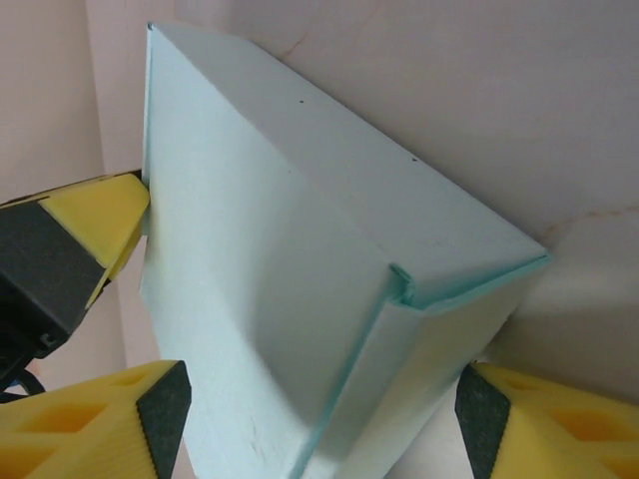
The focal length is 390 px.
Operator: Would you say the paper box at 326,281 is less than 0.02 m from the gripper's fingertips?
Robot: No
